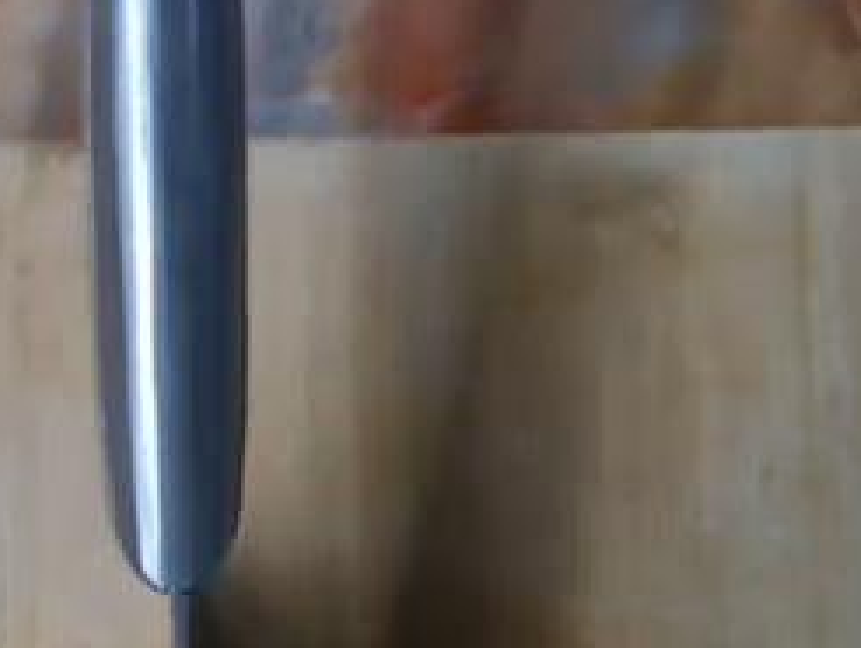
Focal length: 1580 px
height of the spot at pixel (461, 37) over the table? It's 0 inches up.
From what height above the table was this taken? It's 12 inches up.
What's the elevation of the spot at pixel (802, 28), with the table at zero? It's 0 inches up.
